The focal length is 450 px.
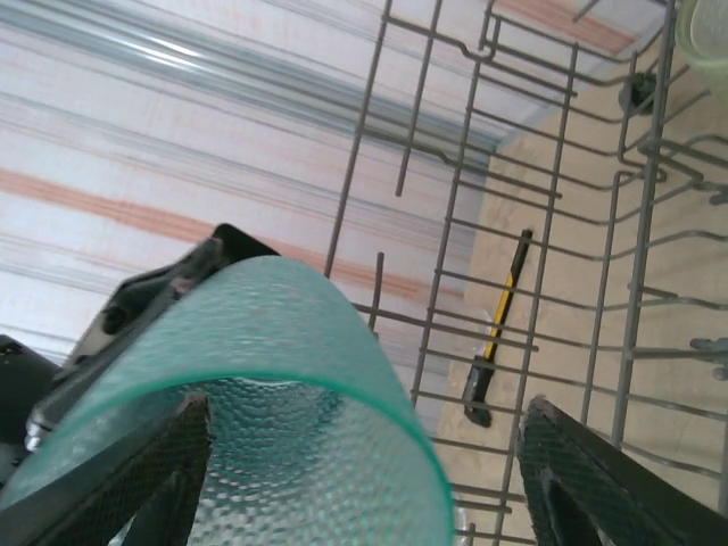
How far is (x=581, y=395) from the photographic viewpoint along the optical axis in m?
0.376

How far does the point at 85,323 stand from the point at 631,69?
70.2cm

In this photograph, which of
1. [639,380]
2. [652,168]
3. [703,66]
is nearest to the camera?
[703,66]

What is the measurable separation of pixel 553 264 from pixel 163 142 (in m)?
0.567

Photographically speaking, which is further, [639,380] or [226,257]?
[639,380]

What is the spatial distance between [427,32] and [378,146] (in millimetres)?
400

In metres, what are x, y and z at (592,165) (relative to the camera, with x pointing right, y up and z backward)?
(0.231, 0.105, -0.445)

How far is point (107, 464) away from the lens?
0.212 feet

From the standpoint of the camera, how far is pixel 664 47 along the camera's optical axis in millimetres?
311

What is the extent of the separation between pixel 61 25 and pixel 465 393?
0.750 m

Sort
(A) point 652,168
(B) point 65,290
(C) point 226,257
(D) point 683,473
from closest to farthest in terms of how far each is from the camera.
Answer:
(C) point 226,257 < (D) point 683,473 < (A) point 652,168 < (B) point 65,290

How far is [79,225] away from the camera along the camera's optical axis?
2.083 ft

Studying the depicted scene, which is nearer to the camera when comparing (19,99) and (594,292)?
(594,292)

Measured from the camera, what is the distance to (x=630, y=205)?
1.235 feet

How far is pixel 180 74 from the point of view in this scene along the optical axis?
2.210ft

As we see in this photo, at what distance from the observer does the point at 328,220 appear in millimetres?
703

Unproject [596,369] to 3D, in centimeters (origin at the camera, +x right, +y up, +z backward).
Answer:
(19.4, -8.2, -36.7)

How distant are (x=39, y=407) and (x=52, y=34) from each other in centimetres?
70.8

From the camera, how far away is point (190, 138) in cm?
67.5

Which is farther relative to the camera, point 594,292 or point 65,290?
point 65,290

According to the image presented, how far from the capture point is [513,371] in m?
0.326

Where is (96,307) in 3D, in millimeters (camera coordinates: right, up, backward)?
(-376, -53, -630)

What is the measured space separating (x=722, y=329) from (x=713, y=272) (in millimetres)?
39
